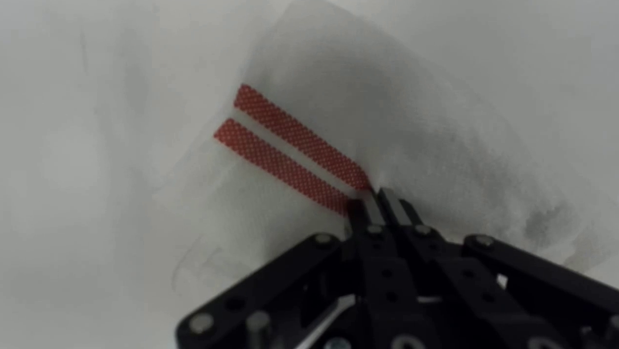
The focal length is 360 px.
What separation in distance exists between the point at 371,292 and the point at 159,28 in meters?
0.157

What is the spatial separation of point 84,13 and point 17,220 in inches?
5.21

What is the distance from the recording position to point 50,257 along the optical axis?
0.222 metres

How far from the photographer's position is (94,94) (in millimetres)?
188

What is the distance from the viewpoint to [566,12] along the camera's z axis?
0.142 m

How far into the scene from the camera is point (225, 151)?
0.553 feet

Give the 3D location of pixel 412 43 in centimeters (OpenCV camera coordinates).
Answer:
(4.5, -5.7, 15.7)

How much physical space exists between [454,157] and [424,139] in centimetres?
1.5

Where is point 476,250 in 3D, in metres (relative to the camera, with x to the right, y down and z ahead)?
(0.056, 0.025, 0.120)

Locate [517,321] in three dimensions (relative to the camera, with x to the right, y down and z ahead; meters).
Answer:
(0.045, 0.032, 0.079)

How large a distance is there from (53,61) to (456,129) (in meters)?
0.202

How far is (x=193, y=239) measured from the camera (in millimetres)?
203

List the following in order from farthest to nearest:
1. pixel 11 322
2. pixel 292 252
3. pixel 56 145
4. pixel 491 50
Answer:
pixel 11 322 > pixel 56 145 > pixel 491 50 > pixel 292 252

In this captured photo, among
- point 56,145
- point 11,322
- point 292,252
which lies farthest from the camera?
point 11,322

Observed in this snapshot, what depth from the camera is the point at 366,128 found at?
161 millimetres

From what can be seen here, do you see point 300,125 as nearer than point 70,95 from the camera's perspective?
Yes

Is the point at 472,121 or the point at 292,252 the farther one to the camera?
the point at 472,121

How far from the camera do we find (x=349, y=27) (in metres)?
0.155

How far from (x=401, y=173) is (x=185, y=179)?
0.343 feet

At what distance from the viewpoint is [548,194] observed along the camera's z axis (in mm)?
159

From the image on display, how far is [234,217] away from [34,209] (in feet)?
0.434

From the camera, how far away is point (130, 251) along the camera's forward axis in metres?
0.212
